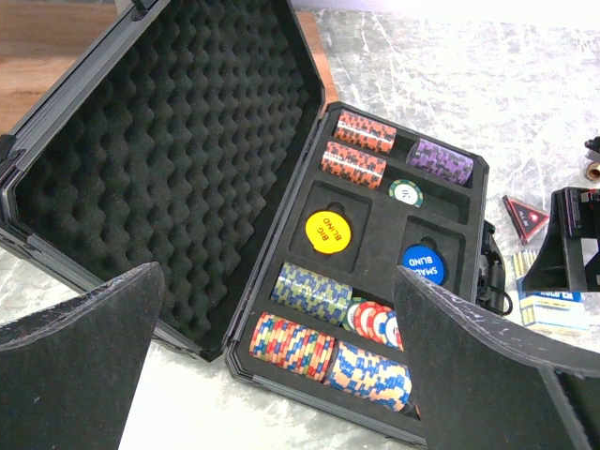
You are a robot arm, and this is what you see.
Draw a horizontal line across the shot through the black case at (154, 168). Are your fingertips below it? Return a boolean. True
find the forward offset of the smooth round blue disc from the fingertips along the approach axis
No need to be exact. Approx. 16 centimeters
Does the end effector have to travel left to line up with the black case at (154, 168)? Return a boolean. True
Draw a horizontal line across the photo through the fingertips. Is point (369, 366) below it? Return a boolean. True
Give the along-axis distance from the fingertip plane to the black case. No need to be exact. Approx. 14 centimeters
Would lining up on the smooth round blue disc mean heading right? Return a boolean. True
